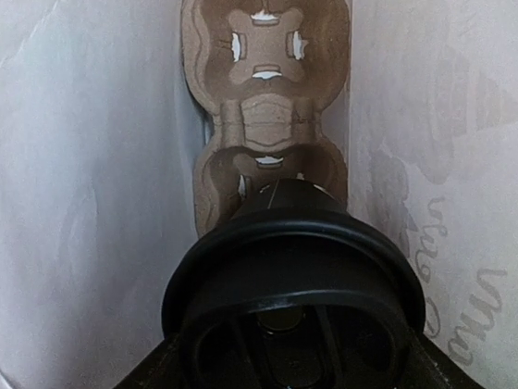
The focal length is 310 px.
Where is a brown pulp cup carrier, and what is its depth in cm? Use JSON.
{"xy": [265, 27], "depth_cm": 17.0}
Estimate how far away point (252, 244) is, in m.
0.090
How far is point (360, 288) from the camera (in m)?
0.074
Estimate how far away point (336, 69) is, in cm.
18.0
